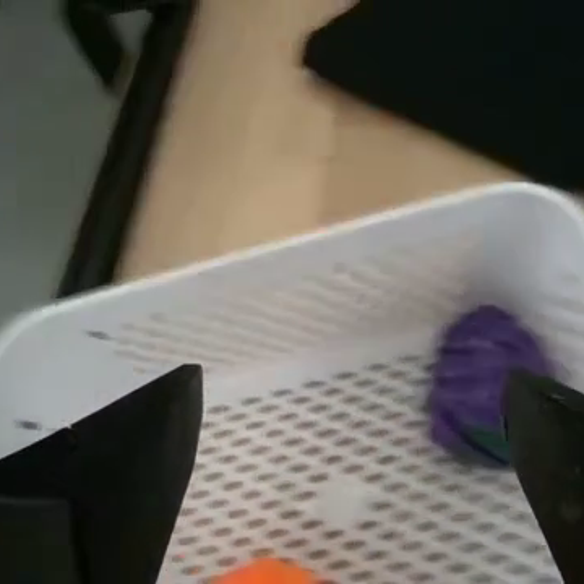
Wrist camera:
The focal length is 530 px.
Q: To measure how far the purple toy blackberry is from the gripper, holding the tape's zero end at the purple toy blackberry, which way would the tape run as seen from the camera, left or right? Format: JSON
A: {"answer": "left"}
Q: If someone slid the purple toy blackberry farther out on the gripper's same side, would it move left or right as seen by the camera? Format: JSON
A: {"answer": "right"}
